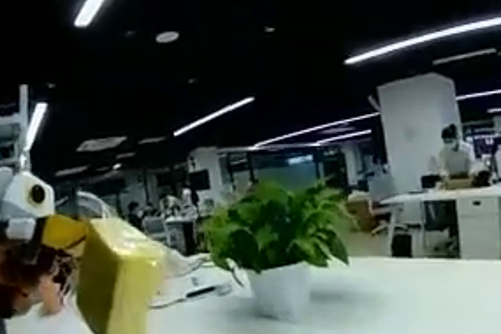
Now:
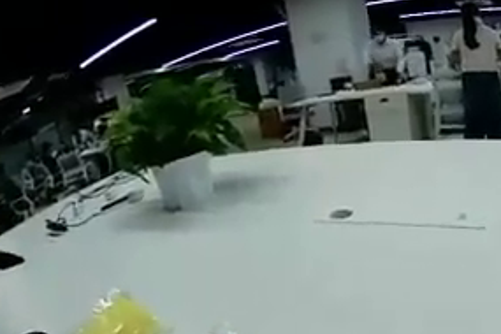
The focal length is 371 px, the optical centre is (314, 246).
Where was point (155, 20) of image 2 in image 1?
[252, 98]
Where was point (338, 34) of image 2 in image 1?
[429, 129]
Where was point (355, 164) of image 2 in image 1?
[460, 289]
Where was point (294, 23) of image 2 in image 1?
[387, 116]
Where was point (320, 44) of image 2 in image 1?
[412, 139]
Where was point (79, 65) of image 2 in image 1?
[174, 133]
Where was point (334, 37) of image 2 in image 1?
[426, 132]
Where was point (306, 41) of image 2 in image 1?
[398, 135]
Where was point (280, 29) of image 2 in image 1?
[372, 119]
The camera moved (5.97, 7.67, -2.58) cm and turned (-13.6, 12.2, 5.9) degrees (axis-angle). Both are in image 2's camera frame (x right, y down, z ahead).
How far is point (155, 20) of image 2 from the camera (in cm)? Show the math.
In image 1: (252, 98)
Lens distortion: too large to triangulate
Depth by eye ≈ 426.0 cm
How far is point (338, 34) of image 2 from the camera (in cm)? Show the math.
In image 1: (429, 129)
Lens distortion: too large to triangulate
Depth by eye ≈ 473.8 cm
